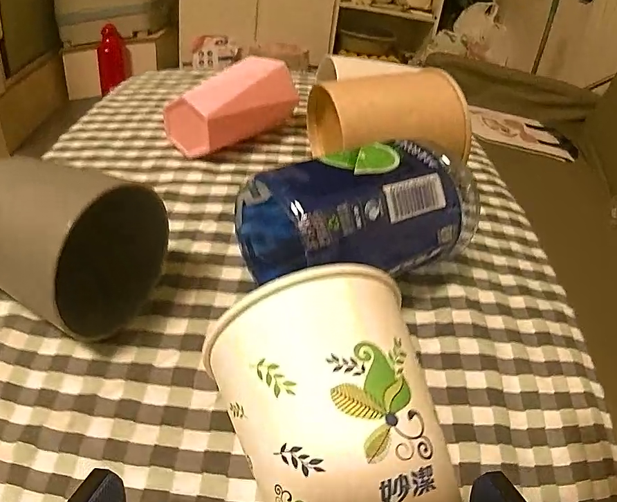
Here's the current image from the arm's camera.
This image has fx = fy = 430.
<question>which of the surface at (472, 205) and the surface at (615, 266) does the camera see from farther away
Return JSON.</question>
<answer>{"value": "surface at (615, 266)"}</answer>
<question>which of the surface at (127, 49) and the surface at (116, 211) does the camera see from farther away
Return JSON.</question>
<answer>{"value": "surface at (127, 49)"}</answer>
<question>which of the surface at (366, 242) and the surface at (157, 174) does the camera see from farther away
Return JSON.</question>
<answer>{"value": "surface at (157, 174)"}</answer>
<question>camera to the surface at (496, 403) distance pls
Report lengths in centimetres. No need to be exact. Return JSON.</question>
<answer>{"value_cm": 17}</answer>
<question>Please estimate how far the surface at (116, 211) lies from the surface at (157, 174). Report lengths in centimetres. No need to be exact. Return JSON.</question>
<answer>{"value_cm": 10}</answer>
